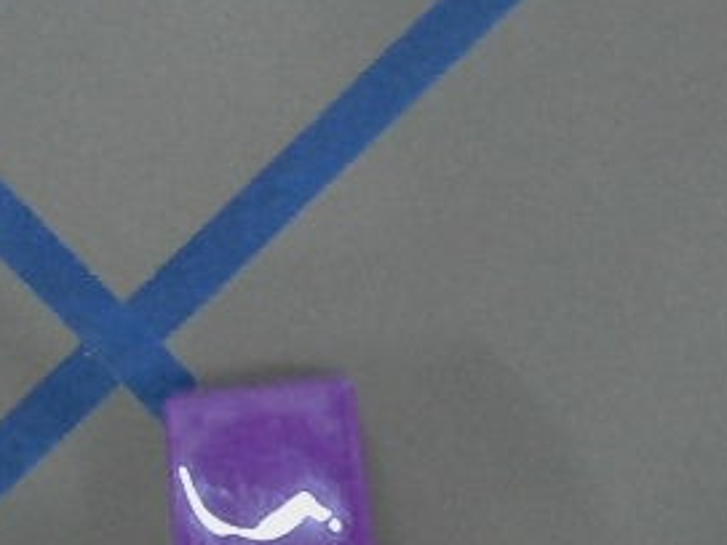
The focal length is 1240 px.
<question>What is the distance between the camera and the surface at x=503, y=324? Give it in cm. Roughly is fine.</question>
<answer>Close to 22 centimetres.</answer>
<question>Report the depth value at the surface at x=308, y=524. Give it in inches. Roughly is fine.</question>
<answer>Close to 8 inches.</answer>
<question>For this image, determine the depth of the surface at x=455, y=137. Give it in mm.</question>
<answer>Roughly 219 millimetres from the viewpoint.</answer>
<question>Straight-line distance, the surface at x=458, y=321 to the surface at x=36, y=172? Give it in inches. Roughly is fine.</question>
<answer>Approximately 3 inches.</answer>
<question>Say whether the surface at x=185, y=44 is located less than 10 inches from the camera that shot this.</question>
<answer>yep</answer>
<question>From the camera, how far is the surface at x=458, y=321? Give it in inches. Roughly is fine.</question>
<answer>Estimated at 9 inches.</answer>
